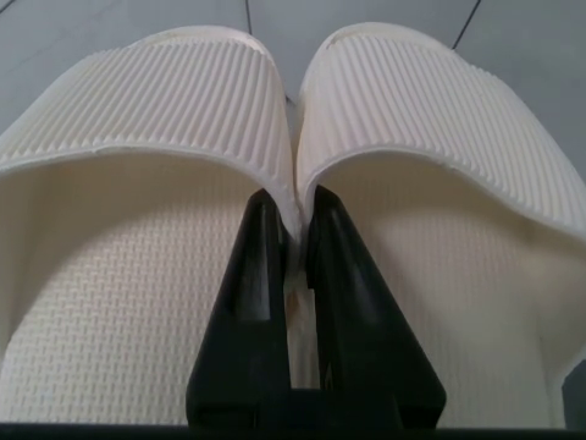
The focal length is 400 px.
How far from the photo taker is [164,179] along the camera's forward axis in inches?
5.77

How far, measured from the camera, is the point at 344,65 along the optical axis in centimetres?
15.2

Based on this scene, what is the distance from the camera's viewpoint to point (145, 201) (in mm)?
145

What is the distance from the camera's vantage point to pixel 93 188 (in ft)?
0.46

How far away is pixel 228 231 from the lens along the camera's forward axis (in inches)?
5.57

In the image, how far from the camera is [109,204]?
0.14 metres

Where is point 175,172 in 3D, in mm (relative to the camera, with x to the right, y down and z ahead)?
(-44, -18, 147)

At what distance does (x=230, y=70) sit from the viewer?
0.15 m

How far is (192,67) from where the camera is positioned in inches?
5.64

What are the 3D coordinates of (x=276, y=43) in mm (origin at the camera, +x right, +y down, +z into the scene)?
(-22, -231, 520)

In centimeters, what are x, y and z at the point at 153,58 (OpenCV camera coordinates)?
(-5.3, -6.1, 14.8)

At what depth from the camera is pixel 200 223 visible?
143mm
